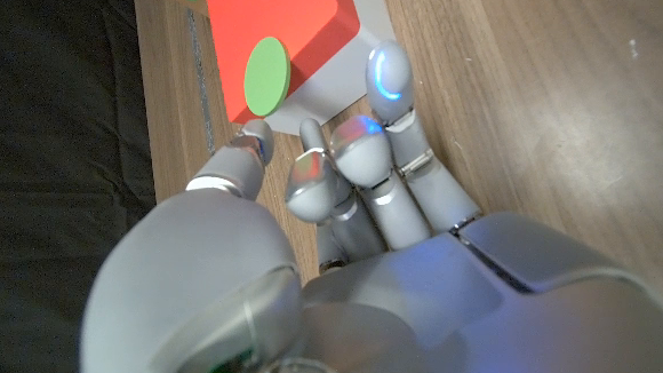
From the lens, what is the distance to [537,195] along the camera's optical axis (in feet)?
0.46

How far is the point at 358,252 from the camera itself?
10.5 cm

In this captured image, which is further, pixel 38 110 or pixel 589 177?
pixel 38 110

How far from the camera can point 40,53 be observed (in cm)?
49.5

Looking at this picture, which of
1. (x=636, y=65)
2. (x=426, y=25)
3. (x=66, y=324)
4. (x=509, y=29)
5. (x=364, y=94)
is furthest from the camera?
(x=66, y=324)

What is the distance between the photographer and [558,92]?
13.5 cm

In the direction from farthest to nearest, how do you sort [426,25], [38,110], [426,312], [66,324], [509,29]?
[38,110] > [66,324] > [426,25] > [509,29] > [426,312]

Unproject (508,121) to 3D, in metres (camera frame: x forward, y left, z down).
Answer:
(0.150, -0.106, -0.035)

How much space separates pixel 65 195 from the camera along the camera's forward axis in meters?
0.47

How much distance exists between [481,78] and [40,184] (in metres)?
0.67

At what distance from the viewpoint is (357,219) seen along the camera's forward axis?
102 mm

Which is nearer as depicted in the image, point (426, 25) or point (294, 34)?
point (294, 34)

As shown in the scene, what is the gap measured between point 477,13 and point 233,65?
0.17 m

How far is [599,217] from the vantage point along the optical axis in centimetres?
12.5

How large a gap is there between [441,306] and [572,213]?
0.408 feet

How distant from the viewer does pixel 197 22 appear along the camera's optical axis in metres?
0.42

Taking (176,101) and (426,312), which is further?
(176,101)

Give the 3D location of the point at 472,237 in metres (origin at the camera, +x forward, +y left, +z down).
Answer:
(0.077, -0.043, 0.014)

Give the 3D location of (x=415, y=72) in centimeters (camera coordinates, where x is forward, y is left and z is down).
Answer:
(18.6, -6.2, -7.6)

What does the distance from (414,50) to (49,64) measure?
68.5cm

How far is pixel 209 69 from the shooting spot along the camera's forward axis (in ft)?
1.28

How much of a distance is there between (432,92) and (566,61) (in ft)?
0.23

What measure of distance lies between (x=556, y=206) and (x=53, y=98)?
75.1 centimetres
